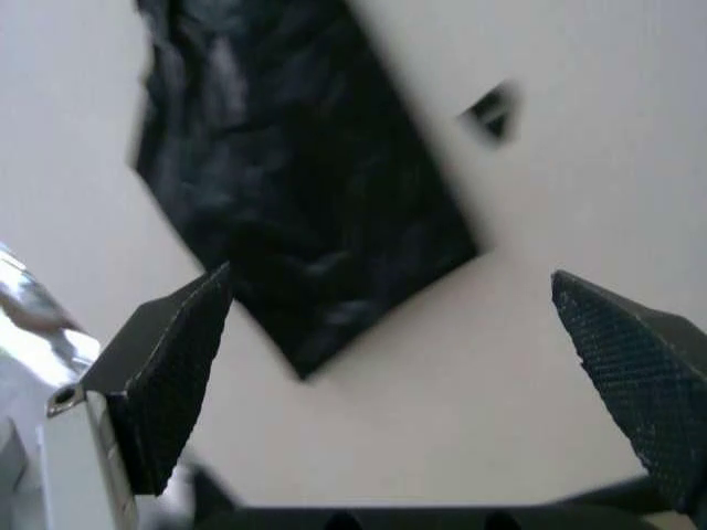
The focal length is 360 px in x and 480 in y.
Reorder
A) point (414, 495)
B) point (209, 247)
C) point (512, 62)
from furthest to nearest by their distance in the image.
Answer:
point (414, 495)
point (209, 247)
point (512, 62)

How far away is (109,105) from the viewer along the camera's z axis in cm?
47.8

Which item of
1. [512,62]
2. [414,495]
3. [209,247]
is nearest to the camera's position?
[512,62]

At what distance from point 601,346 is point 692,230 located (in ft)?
1.231

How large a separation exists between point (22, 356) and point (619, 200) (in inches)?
56.06

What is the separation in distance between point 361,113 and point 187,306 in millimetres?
299

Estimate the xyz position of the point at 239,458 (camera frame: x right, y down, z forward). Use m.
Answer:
(-0.220, 0.291, 0.715)

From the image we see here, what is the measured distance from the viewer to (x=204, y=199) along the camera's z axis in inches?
16.76

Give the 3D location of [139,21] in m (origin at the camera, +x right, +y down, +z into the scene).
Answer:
(-0.249, -0.217, 0.424)

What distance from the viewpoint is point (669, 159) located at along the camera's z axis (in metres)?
0.333

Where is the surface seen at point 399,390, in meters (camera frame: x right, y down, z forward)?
(0.075, 0.140, 0.534)

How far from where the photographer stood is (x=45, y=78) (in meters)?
0.488

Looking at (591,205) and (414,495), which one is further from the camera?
(414,495)

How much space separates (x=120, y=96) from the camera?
1.537ft

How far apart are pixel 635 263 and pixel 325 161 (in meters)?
0.340

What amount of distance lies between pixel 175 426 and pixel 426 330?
425 millimetres

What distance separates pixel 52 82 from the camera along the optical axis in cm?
48.7

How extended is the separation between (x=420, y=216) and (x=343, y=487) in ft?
1.497

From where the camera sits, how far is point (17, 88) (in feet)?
1.658

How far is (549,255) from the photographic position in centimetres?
39.7

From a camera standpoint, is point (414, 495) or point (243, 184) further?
point (414, 495)

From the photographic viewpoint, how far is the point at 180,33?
0.379 m

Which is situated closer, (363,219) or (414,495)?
(363,219)
